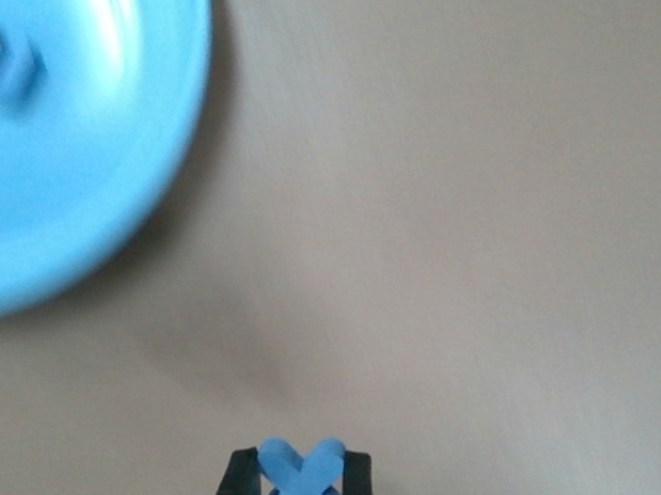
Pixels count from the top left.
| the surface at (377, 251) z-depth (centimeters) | 21.6 |
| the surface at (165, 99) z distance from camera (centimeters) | 20.6 |
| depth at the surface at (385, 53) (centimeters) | 21.8 |
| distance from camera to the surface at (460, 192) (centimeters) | 21.6 |
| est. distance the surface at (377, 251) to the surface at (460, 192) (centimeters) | 3.8 |
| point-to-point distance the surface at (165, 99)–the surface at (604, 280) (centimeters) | 17.6 |
